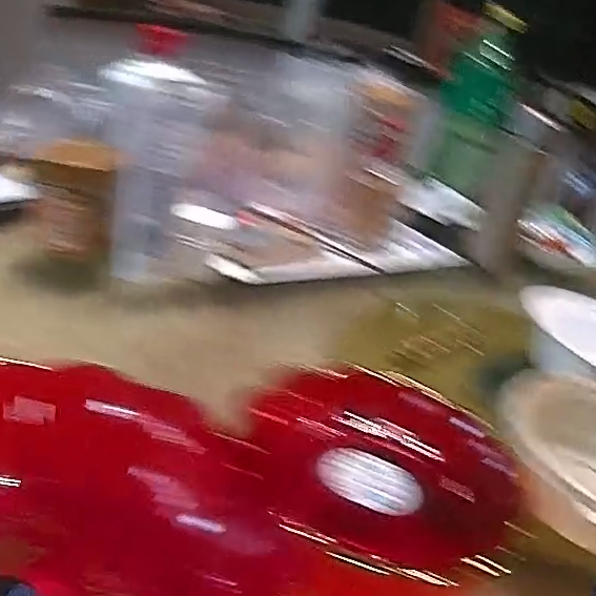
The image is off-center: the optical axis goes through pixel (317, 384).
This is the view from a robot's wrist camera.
1. Relative to the camera, what is the 3D location of the green bottle? Give three values in inches along the axes x right, y down, z forward.
(9.9, -18.1, 36.1)
